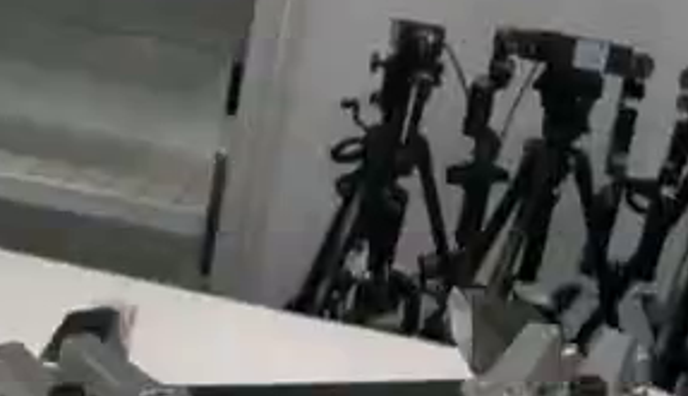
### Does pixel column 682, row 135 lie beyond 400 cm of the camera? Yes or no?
No.

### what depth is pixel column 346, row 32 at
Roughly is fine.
Pixel column 346, row 32 has a depth from the camera of 164 cm.

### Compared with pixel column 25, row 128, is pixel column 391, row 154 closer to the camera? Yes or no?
Yes.

